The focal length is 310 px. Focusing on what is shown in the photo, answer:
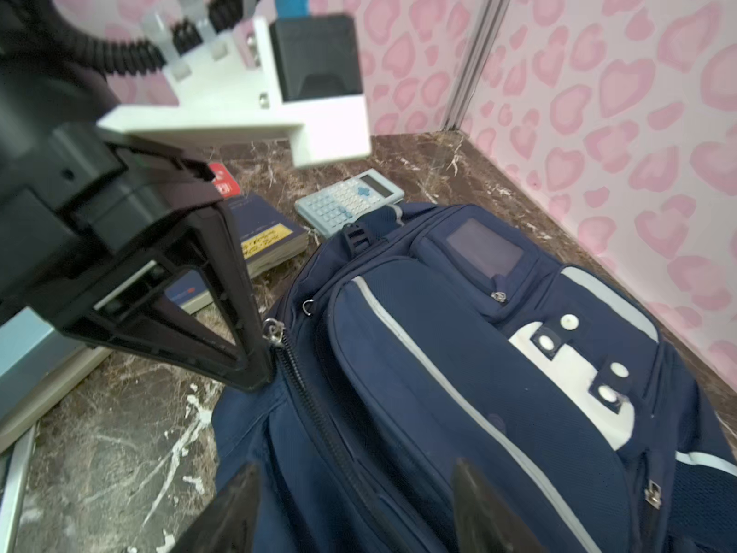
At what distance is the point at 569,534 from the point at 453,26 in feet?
2.49

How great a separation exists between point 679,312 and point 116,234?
0.65 meters

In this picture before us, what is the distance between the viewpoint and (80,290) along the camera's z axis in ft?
0.33

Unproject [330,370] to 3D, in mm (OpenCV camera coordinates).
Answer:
(-27, 60, 212)

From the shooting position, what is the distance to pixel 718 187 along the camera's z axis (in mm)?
414

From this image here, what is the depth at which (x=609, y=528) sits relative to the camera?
0.669 ft

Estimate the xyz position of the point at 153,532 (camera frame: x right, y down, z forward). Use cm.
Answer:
(-15.3, 17.0, 21.2)

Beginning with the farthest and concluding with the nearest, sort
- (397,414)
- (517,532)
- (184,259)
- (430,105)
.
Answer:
(430,105) → (397,414) → (184,259) → (517,532)

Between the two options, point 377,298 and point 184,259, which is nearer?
point 184,259

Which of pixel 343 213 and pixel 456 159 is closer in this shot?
pixel 343 213

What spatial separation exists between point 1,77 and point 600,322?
43.4 centimetres

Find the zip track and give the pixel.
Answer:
[312,407]

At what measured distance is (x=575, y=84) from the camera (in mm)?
537

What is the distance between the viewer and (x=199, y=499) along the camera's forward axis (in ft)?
0.75

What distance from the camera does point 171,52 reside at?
0.334 feet

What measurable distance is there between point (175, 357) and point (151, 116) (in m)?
0.09

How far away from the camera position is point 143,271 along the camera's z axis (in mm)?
106

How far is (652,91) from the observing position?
0.45m
